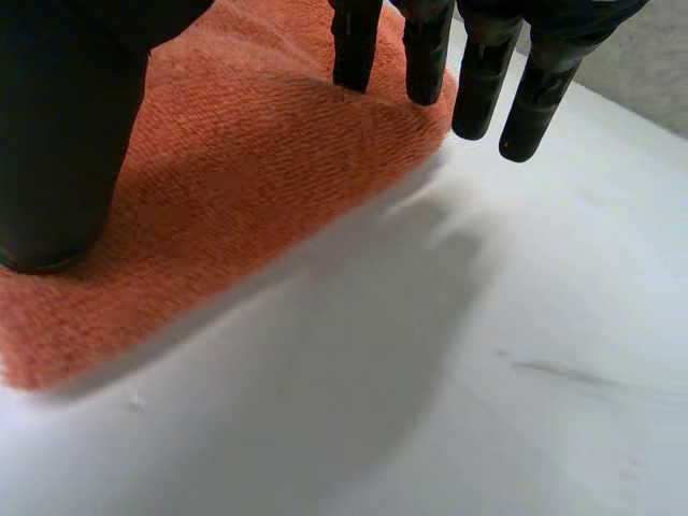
Estimate how far from the lens the point at (587, 133) is.
=> About 37.2 cm
Is the point at (638, 143) nearer than 28 cm to the camera or not? Write 1 for yes and 0 for no.
=> 0
Under 20 cm from the camera, the point at (626, 159)? Write 1 for yes and 0 for no.
=> 0
Need the farther of the point at (591, 143) and the point at (593, 54) from the camera.
=> The point at (593, 54)
What's the range from the camera to the point at (455, 46)?
=> About 47.1 cm
Looking at this photo, what's the depth of the point at (677, 197)?
=> About 32.0 cm
